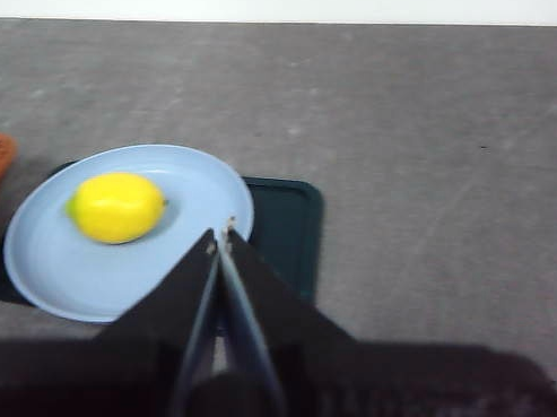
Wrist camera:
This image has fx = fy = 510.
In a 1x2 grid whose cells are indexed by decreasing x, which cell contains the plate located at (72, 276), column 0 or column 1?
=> column 1
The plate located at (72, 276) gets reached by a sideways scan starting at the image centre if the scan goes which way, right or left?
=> left
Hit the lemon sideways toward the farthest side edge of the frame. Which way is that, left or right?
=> right
